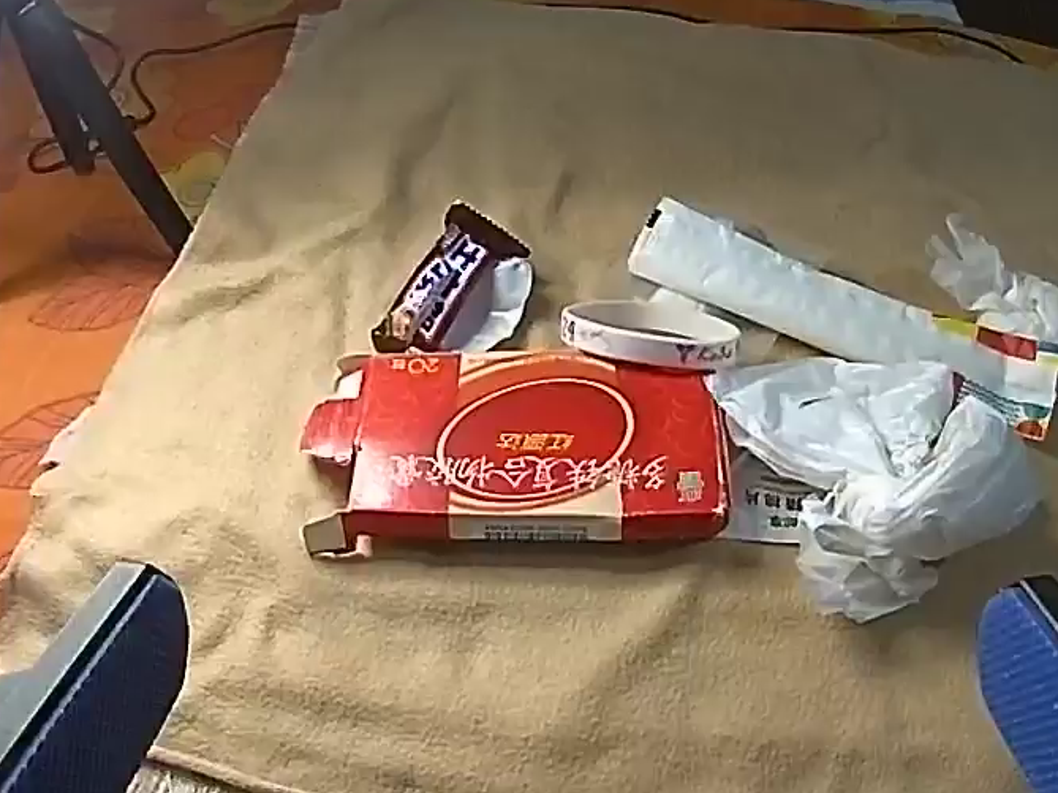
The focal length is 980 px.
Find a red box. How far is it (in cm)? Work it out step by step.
Pixel: (522, 448)
Opposite edges: (311, 455), (725, 439)
Apparent span = √((725 - 311)² + (455 - 439)²) = 414 px
Actual span ≈ 15.3 cm
Depth = focal length · actual span / apparent span = 980 · 15.3 / 414 = 36.2 cm
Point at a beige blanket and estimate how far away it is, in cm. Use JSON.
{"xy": [584, 698], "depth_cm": 30.5}
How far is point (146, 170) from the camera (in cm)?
43.0
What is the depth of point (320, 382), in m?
0.40
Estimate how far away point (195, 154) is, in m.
0.54
